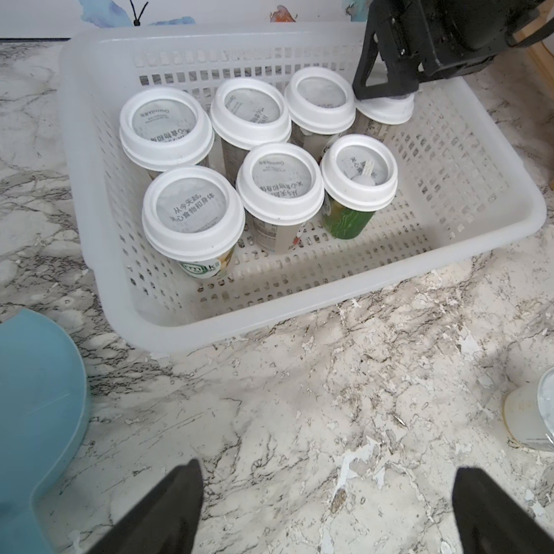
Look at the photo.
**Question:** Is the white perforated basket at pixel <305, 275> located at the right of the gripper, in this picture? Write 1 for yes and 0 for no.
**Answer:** 0

